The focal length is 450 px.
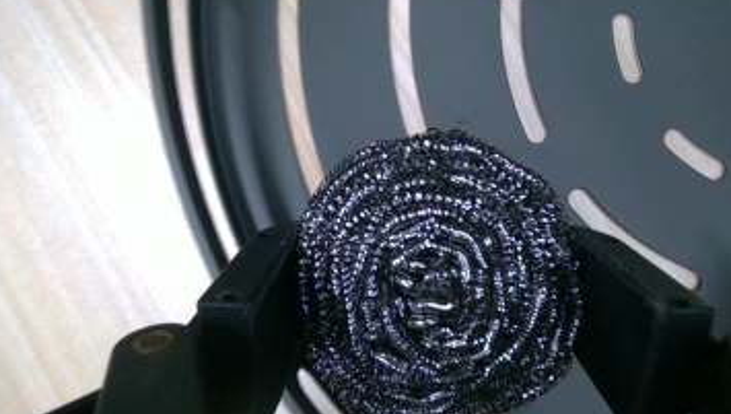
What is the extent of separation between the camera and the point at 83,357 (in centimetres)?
16.5

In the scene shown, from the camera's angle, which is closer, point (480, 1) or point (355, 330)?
point (355, 330)

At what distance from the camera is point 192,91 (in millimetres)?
164

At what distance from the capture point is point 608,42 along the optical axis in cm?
15.8

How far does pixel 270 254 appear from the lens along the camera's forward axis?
82mm

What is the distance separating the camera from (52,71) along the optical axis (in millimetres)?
169

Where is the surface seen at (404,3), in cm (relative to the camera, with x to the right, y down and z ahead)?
(1.4, -7.3, 16.2)

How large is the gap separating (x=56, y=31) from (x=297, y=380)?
15.4cm

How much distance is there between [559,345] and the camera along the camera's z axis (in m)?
0.080

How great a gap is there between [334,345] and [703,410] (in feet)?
0.193

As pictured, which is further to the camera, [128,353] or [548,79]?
[548,79]

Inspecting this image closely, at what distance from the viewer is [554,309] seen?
79mm

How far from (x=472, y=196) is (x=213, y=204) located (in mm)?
113

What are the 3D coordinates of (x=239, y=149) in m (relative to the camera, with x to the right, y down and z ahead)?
(-0.044, -0.020, 0.162)

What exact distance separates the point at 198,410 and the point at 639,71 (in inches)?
6.84

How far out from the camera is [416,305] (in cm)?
7.8

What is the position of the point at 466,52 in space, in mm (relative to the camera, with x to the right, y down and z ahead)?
(36, -55, 160)

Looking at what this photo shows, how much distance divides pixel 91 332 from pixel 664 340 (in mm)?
178

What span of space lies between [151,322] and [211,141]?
2.72 inches

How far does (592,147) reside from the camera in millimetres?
157
